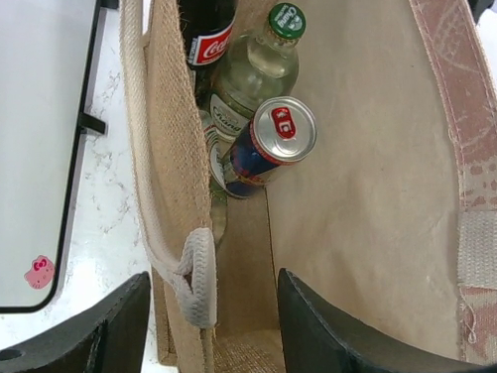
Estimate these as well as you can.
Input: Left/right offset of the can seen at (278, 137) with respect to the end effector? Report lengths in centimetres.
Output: Right: 4.7 cm.
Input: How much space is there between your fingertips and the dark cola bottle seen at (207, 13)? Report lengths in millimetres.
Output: 208 mm.
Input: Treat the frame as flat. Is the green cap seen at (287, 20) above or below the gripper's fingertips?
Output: Above.
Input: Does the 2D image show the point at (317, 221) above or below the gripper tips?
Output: Above.
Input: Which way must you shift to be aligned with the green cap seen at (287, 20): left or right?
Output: Right.
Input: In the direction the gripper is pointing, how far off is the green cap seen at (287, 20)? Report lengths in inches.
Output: 7.6 in.
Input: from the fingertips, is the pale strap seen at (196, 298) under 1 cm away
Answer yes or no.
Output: No.
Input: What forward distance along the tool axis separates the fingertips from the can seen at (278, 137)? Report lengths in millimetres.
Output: 157 mm.
